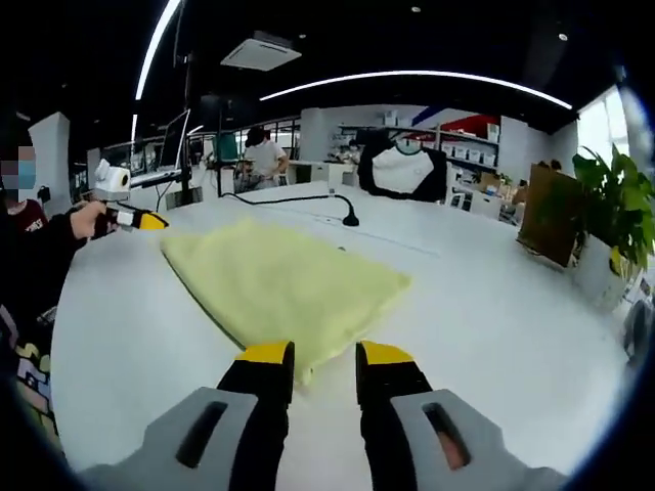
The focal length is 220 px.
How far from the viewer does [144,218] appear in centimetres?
28.5

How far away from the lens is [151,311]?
0.177 m

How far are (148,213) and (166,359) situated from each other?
0.969 ft

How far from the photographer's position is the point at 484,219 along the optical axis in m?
0.686

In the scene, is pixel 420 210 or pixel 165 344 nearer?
pixel 165 344

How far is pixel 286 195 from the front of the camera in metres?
0.765

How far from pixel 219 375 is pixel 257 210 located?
0.497 metres

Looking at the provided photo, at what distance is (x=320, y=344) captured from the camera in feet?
0.534

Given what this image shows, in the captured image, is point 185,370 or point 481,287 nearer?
point 185,370

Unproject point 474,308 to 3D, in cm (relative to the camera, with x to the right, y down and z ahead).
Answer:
(18.7, 8.0, 21.5)

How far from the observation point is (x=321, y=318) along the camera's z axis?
193mm

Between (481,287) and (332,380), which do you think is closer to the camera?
(332,380)

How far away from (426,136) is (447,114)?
85.1 cm

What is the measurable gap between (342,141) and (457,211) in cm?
560.3

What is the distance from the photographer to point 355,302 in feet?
0.726

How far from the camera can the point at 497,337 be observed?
0.165 m

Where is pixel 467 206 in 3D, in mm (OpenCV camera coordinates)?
(1783, -486, 2259)

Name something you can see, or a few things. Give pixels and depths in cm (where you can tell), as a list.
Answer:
- black-and-white shirt [404,164]: 98.5 cm
- cable [307,199]
